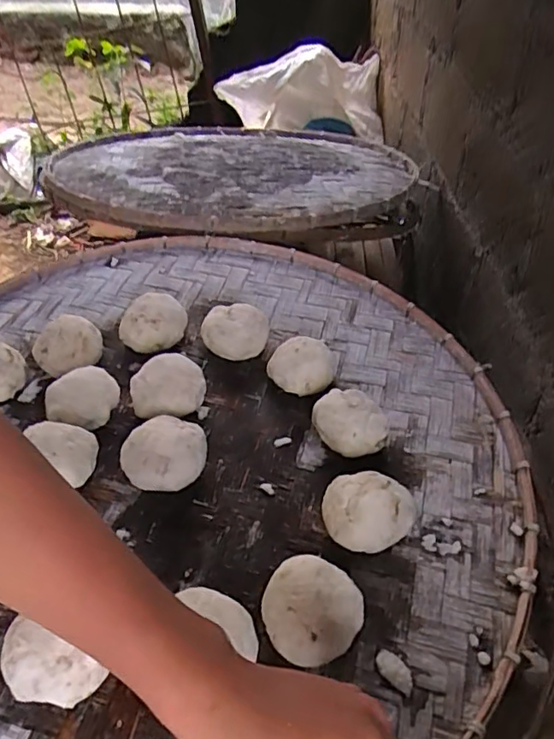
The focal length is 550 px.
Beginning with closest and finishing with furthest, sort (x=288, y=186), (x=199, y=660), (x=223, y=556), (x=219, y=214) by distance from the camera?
1. (x=199, y=660)
2. (x=223, y=556)
3. (x=219, y=214)
4. (x=288, y=186)

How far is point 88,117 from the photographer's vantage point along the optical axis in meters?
1.96

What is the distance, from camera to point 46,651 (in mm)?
391

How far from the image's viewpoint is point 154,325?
63.8 centimetres

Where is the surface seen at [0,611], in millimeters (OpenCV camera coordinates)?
(-229, 200, 457)

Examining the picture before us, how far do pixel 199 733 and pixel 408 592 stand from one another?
0.811ft

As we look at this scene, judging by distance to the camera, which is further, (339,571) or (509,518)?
(509,518)

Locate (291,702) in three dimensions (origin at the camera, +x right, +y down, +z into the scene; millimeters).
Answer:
(8, 176, 292)

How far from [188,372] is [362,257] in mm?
798

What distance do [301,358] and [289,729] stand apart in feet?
1.26

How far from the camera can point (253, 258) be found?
0.78 metres

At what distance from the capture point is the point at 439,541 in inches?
20.19

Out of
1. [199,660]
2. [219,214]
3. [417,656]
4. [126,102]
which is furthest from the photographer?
[126,102]

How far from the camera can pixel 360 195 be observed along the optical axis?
947 millimetres

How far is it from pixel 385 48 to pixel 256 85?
392 millimetres

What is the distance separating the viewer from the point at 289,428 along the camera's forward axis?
0.59 metres

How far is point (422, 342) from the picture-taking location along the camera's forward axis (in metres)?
0.69

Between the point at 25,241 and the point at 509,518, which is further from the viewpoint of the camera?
the point at 25,241

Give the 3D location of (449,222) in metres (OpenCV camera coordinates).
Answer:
(0.331, -0.282, 1.065)

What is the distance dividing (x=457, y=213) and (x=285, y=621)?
0.81 m

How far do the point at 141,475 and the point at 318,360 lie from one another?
0.738 feet

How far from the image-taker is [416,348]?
2.238 feet

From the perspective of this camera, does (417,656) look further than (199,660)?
Yes
